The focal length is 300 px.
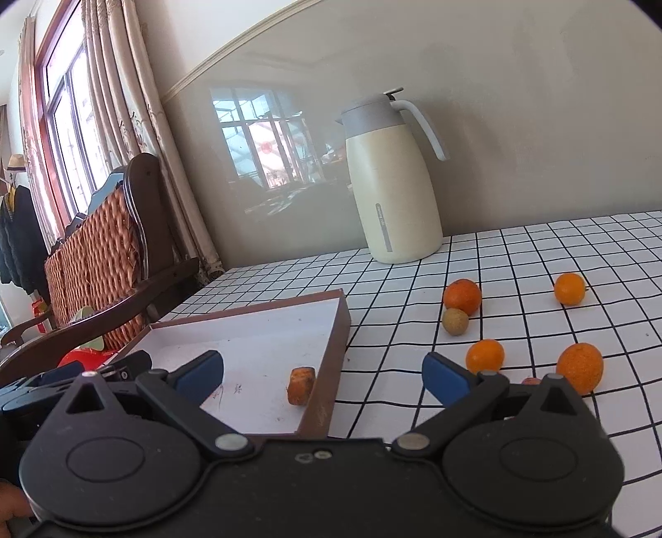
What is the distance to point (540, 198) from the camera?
1.476 ft

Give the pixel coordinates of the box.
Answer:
(337,331)

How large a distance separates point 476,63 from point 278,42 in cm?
41.2

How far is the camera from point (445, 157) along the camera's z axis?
406 mm

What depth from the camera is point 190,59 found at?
0.630 m

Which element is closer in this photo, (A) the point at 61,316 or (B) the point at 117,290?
(B) the point at 117,290

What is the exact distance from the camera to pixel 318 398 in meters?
0.218

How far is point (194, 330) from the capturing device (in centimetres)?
42.9

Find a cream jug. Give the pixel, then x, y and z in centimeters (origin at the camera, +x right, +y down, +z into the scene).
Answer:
[391, 186], at (10.1, -14.3, 44.4)

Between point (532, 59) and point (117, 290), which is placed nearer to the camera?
point (532, 59)

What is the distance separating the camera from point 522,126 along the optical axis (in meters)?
0.411

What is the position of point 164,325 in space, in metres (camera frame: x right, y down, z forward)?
(-0.256, 0.070, 0.445)

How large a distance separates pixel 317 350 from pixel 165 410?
275 mm

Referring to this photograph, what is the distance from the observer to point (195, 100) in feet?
2.195

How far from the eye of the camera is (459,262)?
1.397 feet

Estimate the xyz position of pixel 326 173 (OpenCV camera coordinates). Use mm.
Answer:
(4, -227, 623)

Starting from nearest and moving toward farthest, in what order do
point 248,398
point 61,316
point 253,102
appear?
point 248,398 → point 253,102 → point 61,316

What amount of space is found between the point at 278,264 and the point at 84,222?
2.863 ft

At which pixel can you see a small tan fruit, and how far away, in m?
(455, 321), 0.274 m

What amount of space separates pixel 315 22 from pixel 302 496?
0.712m
